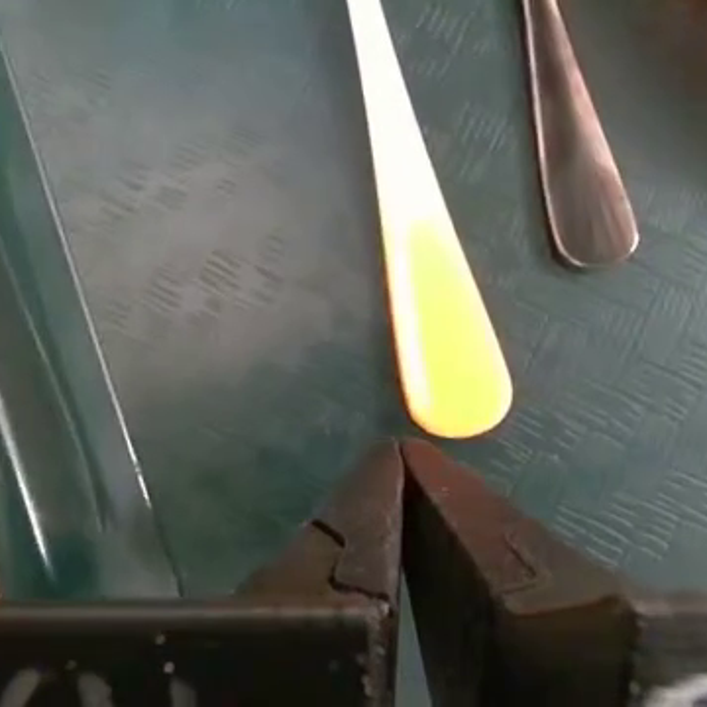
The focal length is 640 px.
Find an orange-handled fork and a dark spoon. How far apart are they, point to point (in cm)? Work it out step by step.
Orange-handled fork: at (435, 323), depth: about 12.2 cm
Dark spoon: at (570, 160), depth: about 12.9 cm
Offset in the image plane: about 4.4 cm
Depth offset = 12.9 - 12.2 = 0.7 cm
Straight-line distance = sqrt(offset in the image plane^2 + depth offset^2) = sqrt(4.4^2 + 0.7^2) = 4.5 cm
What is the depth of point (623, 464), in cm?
12.5
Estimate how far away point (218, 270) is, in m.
0.13
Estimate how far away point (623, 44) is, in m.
0.13
